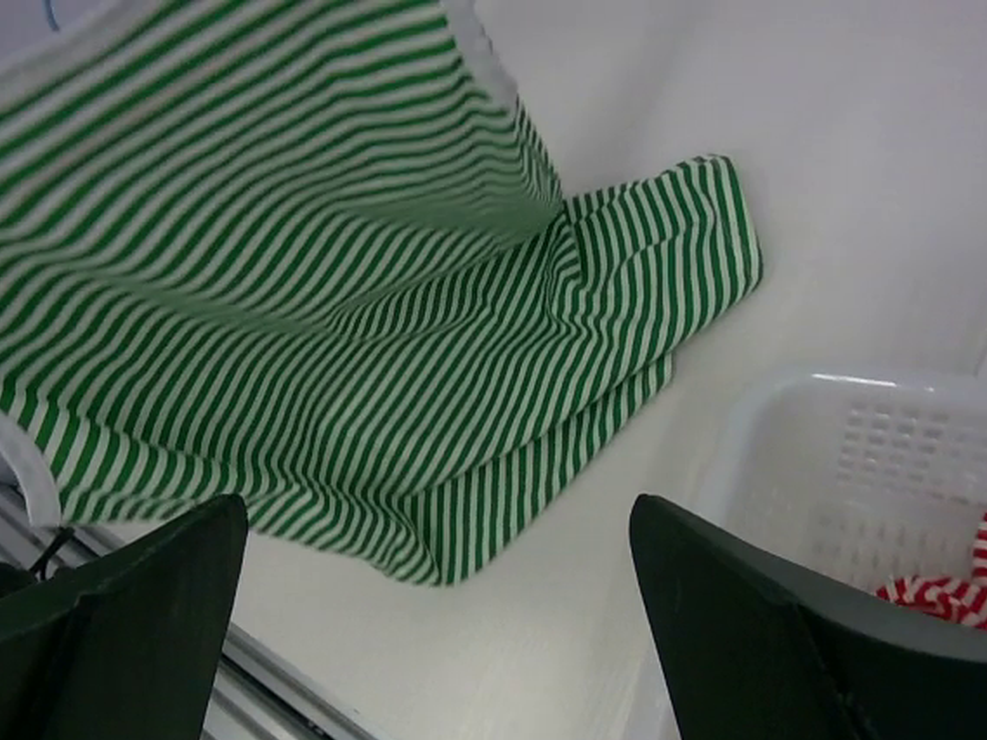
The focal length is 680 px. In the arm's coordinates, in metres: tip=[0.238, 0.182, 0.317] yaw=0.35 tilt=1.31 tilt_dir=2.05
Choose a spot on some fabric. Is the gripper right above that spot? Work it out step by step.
Fabric: pixel (963, 602)
Spot straight below the gripper: (675, 640)
Gap right in the picture ≈ 0.138 m
Gap up in the picture ≈ 0.006 m
Picture right, in the arm's axes = (cos(yaw), sin(yaw)) = (cos(0.35), sin(0.35)) = (0.939, 0.343)
Picture up, in the arm's axes = (-sin(yaw), cos(yaw)) = (-0.343, 0.939)
Move = gap right · picture right + gap up · picture up = 0.138 · (0.939, 0.343) + 0.006 · (-0.343, 0.939) = (0.128, 0.053) m
New position = tip + move = (0.238, 0.182) + (0.128, 0.053) = (0.366, 0.235) m
Length of the move = √(0.128² + 0.053²) = 0.139 m
Lined up (within 0.02 m)? 0.139 ≥ 0.02, so no
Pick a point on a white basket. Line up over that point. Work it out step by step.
White basket: pixel (850, 475)
Spot straight below the gripper: (675, 640)
Gap right in the picture ≈ 0.108 m
Gap up in the picture ≈ 0.077 m
Picture right, in the arm's axes = (cos(yaw), sin(yaw)) = (cos(0.35), sin(0.35)) = (0.939, 0.343)
Picture up, in the arm's axes = (-sin(yaw), cos(yaw)) = (-0.343, 0.939)
Move = gap right · picture right + gap up · picture up = 0.108 · (0.939, 0.343) + 0.077 · (-0.343, 0.939) = (0.075, 0.109) m
New position = tip + move = (0.238, 0.182) + (0.075, 0.109) = (0.313, 0.291) m
Length of the move = √(0.075² + 0.109²) = 0.132 m
Lined up to begin with (within 0.02 m)? 0.132 ≥ 0.02, so no
